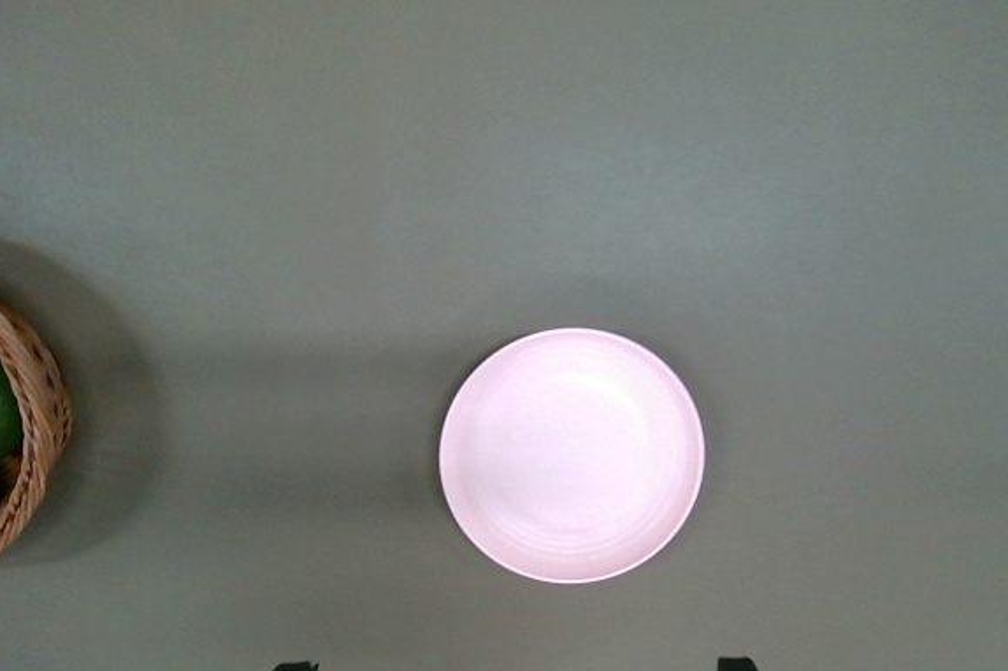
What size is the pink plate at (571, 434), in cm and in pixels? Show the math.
Real size ≈ 19.8 cm
Edge pixels: (439, 455), (703, 455)
Size in the image = 703 − 439 = 264 px
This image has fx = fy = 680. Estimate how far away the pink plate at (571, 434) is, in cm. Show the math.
Distance = focal length × real size ÷ size in the image = 680 × 19.8 ÷ 264 = 51.0 cm
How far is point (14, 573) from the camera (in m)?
0.536
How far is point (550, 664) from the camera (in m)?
0.571
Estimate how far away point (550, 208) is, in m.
0.491
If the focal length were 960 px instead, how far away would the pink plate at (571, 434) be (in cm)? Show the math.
Distance = focal length × real size ÷ size in the image = 960 × 19.8 ÷ 264 = 72.0 cm
